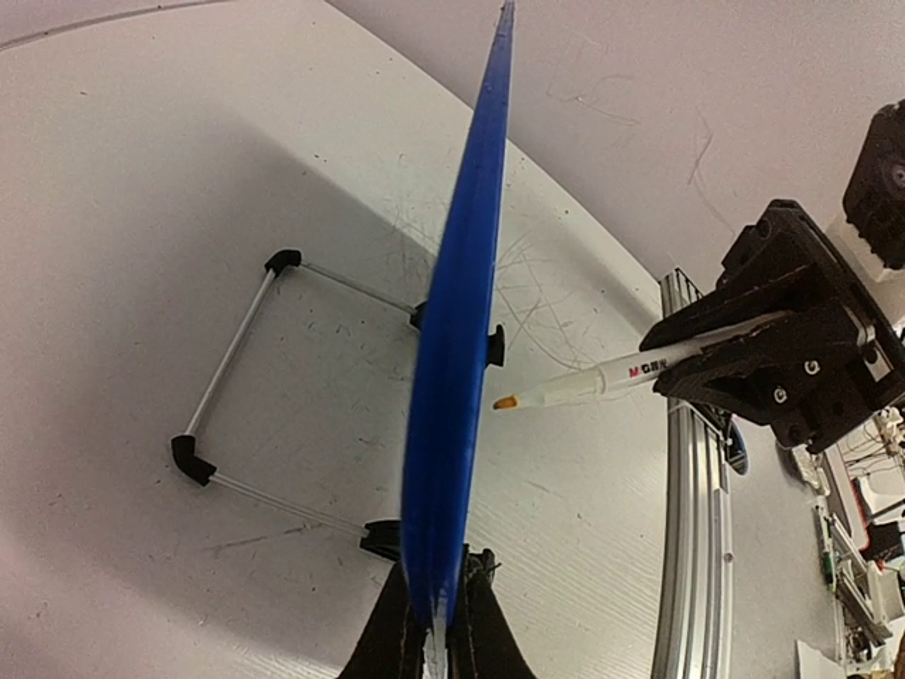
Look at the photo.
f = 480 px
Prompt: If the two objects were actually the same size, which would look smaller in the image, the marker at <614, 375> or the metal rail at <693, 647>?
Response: The metal rail

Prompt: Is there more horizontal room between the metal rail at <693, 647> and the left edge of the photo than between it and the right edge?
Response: Yes

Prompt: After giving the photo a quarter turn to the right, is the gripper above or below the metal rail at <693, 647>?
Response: Above

